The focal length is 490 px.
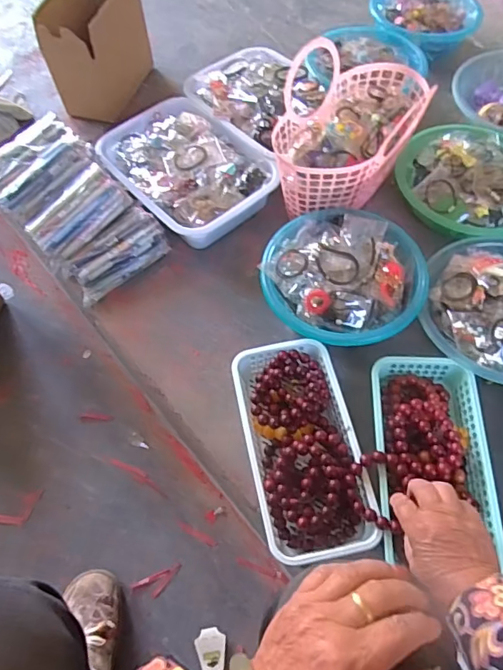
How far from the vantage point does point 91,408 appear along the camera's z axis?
2.794 feet

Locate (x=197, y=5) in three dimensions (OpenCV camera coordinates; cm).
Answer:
(-12.9, -79.0, 116.8)

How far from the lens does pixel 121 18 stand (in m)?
0.878

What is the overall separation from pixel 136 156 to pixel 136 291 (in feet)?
0.783

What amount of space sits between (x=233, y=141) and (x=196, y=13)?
549 mm

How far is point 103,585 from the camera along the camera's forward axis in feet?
2.270

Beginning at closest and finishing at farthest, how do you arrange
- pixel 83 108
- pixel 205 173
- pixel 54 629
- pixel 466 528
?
pixel 54 629 → pixel 466 528 → pixel 205 173 → pixel 83 108

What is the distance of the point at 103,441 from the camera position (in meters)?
0.829

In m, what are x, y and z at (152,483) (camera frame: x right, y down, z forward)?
(-0.162, 0.242, 0.797)

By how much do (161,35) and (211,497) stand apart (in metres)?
0.995

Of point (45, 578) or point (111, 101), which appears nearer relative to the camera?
point (45, 578)

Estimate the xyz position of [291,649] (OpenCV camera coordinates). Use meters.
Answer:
(0.025, 0.193, 0.300)

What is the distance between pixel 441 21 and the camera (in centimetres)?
99.9

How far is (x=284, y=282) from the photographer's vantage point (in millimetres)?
680

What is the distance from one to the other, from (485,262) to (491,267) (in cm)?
3.1

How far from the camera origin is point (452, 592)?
43.3 cm

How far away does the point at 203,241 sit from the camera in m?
0.764

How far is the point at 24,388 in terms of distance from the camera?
0.868 metres

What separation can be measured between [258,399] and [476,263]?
380 mm

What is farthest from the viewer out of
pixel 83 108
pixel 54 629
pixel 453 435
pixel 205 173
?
pixel 83 108

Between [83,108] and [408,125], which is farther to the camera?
[83,108]

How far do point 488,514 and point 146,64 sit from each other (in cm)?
100.1

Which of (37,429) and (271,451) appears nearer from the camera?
(271,451)
